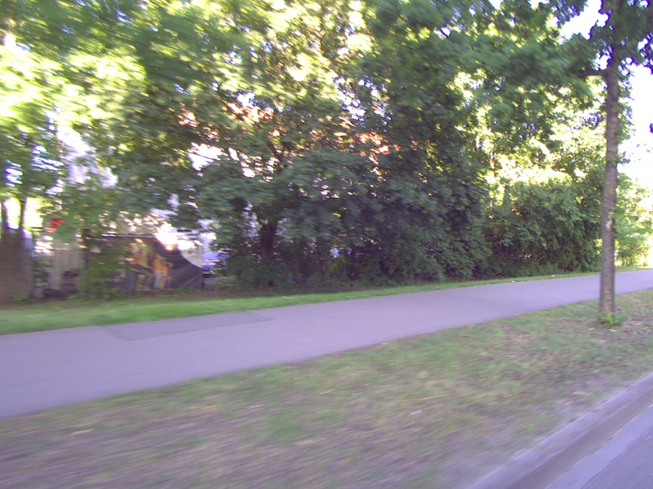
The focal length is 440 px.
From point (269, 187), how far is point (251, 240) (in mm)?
7013

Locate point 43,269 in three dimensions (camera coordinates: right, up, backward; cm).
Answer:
(-943, -78, -1544)

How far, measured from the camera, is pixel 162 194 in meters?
9.97

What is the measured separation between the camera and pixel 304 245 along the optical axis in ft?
58.4

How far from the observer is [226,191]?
31.0 ft

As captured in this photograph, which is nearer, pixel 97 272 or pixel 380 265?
pixel 97 272

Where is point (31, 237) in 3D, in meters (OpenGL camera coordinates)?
(-8.10, 0.18, -12.73)

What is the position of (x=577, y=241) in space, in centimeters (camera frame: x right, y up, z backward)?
(1465, 18, -2505)

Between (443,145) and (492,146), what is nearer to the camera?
(443,145)

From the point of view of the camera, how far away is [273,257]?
681 inches

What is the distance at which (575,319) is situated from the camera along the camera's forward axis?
7782 millimetres

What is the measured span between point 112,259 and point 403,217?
28.1 ft

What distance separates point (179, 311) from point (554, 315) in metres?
6.65

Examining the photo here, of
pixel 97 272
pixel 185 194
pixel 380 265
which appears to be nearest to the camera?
pixel 185 194

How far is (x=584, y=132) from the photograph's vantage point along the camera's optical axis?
17.4m

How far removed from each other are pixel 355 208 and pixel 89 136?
844 centimetres

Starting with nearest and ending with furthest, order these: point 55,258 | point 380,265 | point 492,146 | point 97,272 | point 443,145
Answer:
point 443,145 < point 97,272 < point 55,258 < point 380,265 < point 492,146

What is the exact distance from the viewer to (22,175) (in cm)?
913

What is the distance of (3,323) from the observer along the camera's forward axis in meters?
6.36

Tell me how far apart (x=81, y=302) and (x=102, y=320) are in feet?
21.4

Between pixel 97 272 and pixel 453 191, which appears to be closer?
pixel 453 191

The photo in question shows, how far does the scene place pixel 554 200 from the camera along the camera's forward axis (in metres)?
17.4

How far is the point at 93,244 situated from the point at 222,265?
4.65 m
